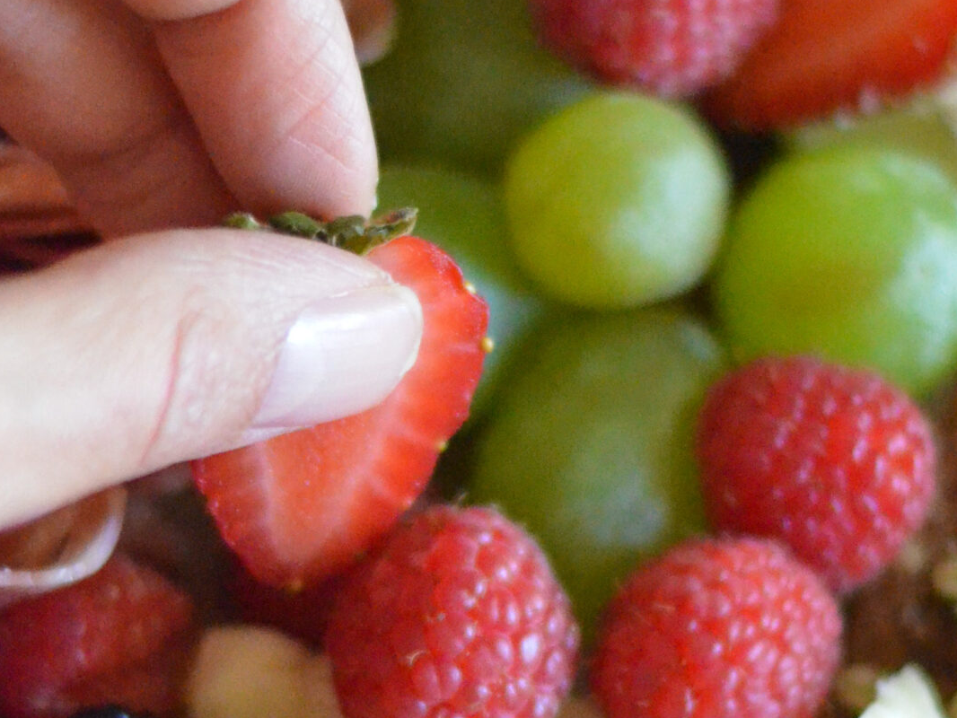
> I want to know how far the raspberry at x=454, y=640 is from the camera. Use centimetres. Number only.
15.3
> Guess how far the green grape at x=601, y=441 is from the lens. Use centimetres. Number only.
17.3
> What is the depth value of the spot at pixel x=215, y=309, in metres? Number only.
0.117
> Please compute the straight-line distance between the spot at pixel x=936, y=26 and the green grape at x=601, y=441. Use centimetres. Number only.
5.5
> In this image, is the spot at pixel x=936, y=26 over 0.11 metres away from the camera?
Yes
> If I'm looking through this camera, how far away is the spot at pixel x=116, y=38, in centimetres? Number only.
16.0
